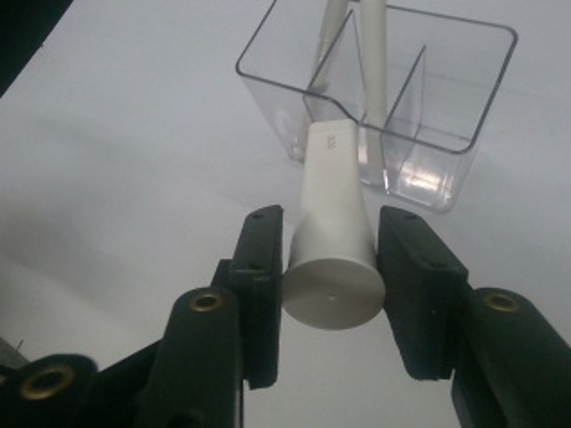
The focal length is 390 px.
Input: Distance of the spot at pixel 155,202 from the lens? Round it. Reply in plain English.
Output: Around 32 cm.
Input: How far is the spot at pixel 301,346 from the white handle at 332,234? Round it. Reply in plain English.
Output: roughly 18 cm
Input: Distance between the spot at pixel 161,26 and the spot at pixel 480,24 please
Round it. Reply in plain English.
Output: It comes to 32 cm.
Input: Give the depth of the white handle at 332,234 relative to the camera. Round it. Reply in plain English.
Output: About 9 cm from the camera.
